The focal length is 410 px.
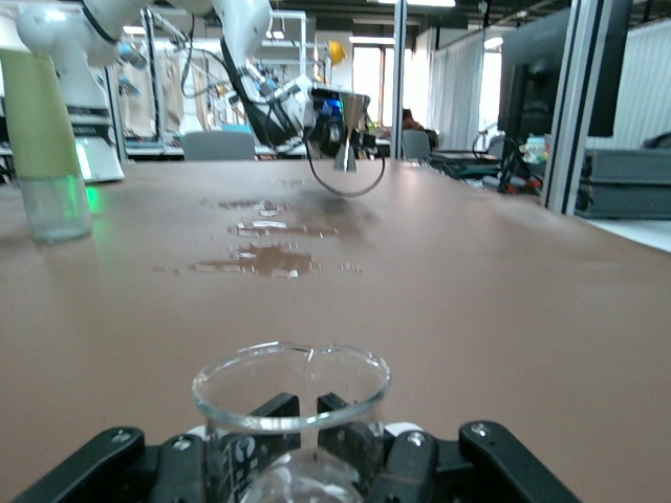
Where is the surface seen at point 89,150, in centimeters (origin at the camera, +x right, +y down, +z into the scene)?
(-62.1, -25.7, 100.6)

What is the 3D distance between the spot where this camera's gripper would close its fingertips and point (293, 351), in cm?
6.9

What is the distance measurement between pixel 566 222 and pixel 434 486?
0.653 meters

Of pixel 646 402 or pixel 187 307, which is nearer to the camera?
pixel 646 402

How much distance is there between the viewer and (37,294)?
1.222 feet

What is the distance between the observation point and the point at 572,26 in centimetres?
63.2

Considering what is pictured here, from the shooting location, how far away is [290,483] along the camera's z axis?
10.3 centimetres

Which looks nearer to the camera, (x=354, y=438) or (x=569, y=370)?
(x=354, y=438)

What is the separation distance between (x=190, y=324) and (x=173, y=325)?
0.013m

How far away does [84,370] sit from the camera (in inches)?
10.21

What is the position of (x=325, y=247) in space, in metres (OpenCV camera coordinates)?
(-0.016, -0.007, 0.525)

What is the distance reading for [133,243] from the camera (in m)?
0.533

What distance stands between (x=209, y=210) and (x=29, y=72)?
326mm

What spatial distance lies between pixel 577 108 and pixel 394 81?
3.924 feet

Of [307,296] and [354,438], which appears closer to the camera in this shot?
[354,438]

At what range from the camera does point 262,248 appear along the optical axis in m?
0.518

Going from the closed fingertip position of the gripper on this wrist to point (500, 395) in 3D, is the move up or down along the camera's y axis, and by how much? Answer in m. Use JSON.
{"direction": "down", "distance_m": 0.025}

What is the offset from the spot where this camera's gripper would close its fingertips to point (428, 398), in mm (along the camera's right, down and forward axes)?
(64, 26, 73)

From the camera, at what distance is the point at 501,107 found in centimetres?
138.8

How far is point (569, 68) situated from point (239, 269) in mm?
596

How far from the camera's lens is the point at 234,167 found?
4.876ft

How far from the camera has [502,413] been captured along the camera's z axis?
22.6 centimetres

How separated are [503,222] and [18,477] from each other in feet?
2.153

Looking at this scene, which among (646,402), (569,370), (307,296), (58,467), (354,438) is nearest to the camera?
(58,467)

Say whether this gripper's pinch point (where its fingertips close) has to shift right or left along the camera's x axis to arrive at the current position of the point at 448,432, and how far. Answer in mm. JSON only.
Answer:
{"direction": "right", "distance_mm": 68}

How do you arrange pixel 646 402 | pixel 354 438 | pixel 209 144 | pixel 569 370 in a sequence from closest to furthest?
pixel 354 438, pixel 646 402, pixel 569 370, pixel 209 144

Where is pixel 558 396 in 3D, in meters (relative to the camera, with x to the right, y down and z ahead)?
(0.132, 0.086, 0.240)
